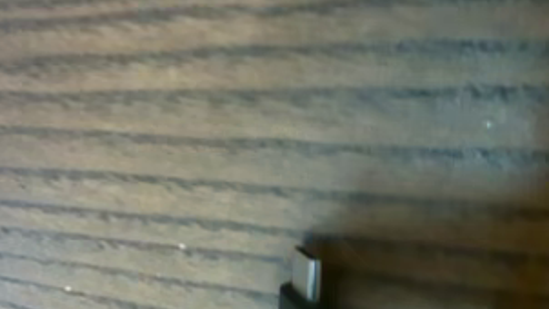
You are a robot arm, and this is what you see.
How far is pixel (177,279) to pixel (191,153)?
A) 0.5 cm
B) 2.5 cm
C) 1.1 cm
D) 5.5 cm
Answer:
B) 2.5 cm
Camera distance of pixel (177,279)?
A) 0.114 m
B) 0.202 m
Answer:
A) 0.114 m
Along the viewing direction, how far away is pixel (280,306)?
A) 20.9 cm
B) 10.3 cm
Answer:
B) 10.3 cm
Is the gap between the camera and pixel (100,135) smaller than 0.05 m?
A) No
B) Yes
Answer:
A) No
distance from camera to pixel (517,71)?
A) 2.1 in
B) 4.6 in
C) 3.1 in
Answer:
C) 3.1 in
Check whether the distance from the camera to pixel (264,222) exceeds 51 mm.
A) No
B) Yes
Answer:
B) Yes
